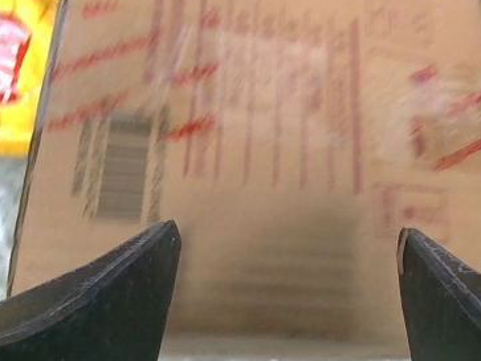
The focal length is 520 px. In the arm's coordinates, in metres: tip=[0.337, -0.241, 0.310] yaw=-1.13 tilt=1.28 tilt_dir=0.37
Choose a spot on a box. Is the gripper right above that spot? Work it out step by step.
Box: pixel (286, 93)
Spot straight below the gripper: (267, 259)
Offset right in the picture ≈ 0.003 m
Offset up in the picture ≈ 0.064 m
Picture right, in the arm's axes = (cos(yaw), sin(yaw)) = (cos(-1.13), sin(-1.13)) = (0.427, -0.904)
Picture up, in the arm's axes = (-sin(yaw), cos(yaw)) = (0.904, 0.427)
Move = offset right × picture right + offset up × picture up = 0.003 × (0.427, -0.904) + 0.064 × (0.904, 0.427) = (0.059, 0.025) m
Target = tip + move = (0.337, -0.241) + (0.059, 0.025) = (0.396, -0.216) m
Length of the move = √(0.059² + 0.025²) = 0.064 m
Lined up (within 0.02 m)? 0.064 ≥ 0.02, so no
